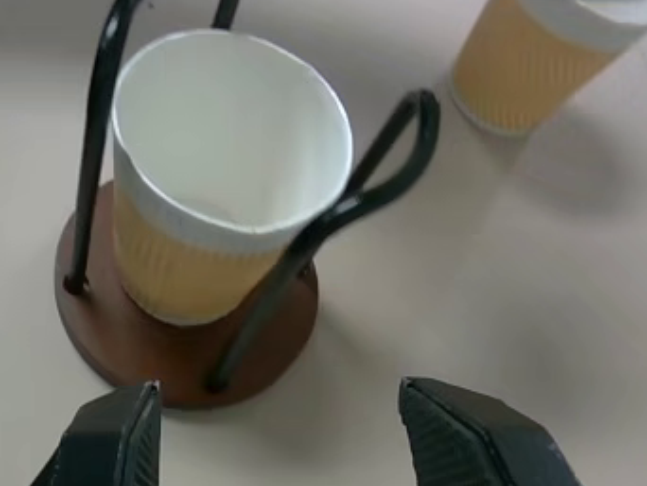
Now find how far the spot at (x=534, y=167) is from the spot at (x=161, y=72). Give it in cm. 23 centimetres
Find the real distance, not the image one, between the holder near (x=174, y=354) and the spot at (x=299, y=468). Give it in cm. 6 centimetres
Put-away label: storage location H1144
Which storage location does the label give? H1144
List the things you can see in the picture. Two paper cups, a holder, gripper fingers
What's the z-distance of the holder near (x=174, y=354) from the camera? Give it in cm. 28 centimetres
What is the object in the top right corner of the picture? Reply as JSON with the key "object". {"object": "paper cup"}
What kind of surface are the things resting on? A plain, pale, smooth surface
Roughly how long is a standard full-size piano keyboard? About 1.2 metres
